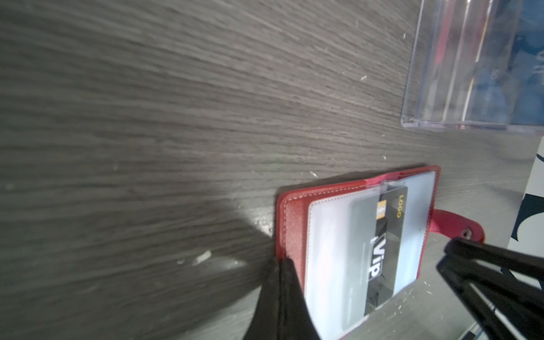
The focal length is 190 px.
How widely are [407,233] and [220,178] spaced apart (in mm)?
151

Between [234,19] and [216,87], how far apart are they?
0.075ft

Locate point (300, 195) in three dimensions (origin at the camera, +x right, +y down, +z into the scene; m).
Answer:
(0.012, 0.014, 0.093)

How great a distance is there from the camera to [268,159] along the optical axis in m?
0.08

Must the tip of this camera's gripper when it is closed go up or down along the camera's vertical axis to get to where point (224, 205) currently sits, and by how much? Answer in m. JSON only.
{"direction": "up", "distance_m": 0.035}

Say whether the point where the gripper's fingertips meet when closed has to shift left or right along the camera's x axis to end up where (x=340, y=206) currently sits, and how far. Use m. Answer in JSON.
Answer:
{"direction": "right", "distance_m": 0.037}

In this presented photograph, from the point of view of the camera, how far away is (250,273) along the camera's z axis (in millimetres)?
92

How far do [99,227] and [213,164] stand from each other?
39 millimetres

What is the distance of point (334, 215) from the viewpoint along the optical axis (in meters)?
0.11

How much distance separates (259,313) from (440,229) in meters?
0.17

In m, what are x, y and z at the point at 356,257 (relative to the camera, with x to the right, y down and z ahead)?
(0.051, 0.056, 0.121)

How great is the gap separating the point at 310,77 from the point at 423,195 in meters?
0.13

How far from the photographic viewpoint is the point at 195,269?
0.08 meters

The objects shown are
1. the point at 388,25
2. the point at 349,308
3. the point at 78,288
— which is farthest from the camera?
the point at 349,308

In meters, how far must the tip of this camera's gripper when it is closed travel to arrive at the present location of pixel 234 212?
0.04

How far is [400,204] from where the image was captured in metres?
0.14

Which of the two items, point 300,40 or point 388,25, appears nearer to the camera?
point 300,40

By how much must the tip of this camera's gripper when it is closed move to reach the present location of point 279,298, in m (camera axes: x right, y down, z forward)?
(0.002, -0.005, -0.024)

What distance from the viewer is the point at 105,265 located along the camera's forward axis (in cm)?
6.2

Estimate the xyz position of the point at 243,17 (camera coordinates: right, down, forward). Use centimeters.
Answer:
(-1.2, -4.9, 6.8)

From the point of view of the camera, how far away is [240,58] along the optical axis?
2.76 inches

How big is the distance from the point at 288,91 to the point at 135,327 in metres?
0.10

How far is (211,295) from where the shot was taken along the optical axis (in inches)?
3.28

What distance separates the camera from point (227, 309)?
0.291 ft

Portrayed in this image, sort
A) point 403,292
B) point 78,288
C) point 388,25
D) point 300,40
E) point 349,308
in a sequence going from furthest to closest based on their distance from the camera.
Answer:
point 403,292 → point 349,308 → point 388,25 → point 300,40 → point 78,288

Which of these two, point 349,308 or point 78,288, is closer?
point 78,288
